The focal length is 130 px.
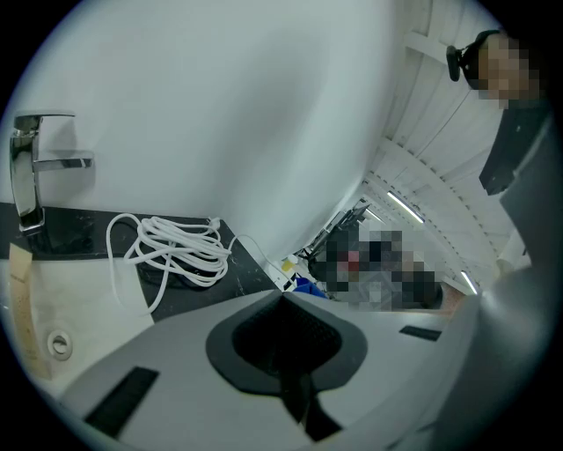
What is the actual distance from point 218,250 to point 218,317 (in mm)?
370

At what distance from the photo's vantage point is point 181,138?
1.022 feet

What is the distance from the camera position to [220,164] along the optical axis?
488mm

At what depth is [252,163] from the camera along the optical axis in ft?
2.016

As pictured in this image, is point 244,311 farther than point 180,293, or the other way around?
point 180,293

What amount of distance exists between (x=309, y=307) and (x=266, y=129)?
26.62 inches

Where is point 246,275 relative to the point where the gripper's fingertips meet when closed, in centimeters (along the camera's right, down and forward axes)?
(-14.1, 13.2, 36.4)

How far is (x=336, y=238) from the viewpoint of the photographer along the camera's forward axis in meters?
2.591

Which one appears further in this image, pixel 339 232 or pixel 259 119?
pixel 339 232

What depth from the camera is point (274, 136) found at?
1.926 feet

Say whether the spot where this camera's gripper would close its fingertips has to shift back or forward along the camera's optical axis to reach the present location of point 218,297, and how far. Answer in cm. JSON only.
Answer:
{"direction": "forward", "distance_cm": 21.5}

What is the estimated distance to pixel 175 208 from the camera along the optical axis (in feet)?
1.470

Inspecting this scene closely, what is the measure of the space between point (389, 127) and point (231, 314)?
3.993m

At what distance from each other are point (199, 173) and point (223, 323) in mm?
545

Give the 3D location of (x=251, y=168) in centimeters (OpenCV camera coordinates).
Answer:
(-15.7, -29.1, 63.3)

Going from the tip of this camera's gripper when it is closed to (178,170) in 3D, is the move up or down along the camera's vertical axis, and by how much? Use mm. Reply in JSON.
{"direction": "up", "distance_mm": 245}

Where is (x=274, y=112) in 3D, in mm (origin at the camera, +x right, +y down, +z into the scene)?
(-36, -506, 484)

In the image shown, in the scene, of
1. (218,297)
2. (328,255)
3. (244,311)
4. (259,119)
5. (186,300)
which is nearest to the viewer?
(244,311)

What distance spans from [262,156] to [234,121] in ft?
0.793

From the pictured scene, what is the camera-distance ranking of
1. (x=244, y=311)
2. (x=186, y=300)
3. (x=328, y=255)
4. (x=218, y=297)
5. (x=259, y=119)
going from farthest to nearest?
1. (x=328, y=255)
2. (x=259, y=119)
3. (x=218, y=297)
4. (x=186, y=300)
5. (x=244, y=311)

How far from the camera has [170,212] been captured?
1.442ft

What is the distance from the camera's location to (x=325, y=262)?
2518mm

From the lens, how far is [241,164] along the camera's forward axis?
0.572 m

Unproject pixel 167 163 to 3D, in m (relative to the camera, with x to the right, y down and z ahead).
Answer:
(-0.369, -0.202, 0.325)

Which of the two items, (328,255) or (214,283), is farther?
(328,255)

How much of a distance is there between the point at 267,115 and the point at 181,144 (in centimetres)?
37.3

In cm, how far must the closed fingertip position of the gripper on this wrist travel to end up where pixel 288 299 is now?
1.5
